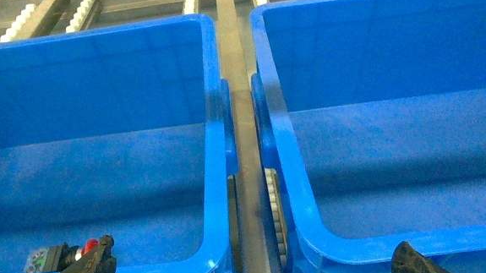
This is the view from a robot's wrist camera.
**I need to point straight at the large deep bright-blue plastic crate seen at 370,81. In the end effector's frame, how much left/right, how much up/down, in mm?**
189 millimetres to the right, 46 millimetres down

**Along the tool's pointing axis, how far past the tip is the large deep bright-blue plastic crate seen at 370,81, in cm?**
39.8 centimetres

